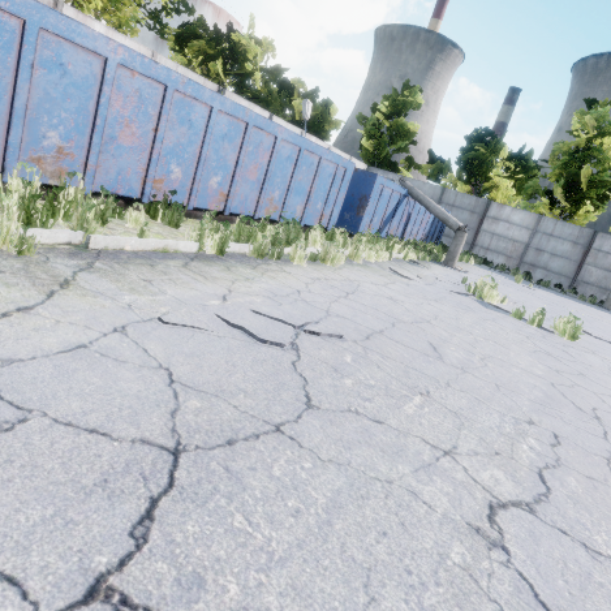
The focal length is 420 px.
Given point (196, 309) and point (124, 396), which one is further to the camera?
point (196, 309)

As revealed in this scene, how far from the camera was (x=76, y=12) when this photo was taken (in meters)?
10.8

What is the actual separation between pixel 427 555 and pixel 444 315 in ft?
17.5

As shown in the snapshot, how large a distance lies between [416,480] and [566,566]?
77 centimetres

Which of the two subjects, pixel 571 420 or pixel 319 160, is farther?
pixel 319 160

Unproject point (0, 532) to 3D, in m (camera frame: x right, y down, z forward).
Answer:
(-0.98, 0.72, 1.41)

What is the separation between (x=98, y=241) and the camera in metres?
4.41

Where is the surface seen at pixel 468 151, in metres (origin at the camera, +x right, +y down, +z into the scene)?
(11.17, -10.59, 27.66)

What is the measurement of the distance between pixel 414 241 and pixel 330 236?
28.1 feet

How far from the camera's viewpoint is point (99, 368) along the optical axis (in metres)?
2.43

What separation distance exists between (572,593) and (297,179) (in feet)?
30.9

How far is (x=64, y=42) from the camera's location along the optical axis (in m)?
4.98

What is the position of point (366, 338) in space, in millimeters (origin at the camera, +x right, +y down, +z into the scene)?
(657, 332, 4457)

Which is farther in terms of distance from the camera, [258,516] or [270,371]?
[270,371]

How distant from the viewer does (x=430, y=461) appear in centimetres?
258

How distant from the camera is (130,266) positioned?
14.0 ft

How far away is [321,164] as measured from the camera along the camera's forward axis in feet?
34.8

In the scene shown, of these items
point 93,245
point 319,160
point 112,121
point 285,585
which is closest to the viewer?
point 285,585

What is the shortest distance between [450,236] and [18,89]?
24828mm

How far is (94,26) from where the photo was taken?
1133 cm

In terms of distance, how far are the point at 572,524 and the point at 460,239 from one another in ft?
47.0

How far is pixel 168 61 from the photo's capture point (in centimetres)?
1352

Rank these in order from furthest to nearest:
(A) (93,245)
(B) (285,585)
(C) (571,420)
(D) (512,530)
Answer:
(A) (93,245) → (C) (571,420) → (D) (512,530) → (B) (285,585)
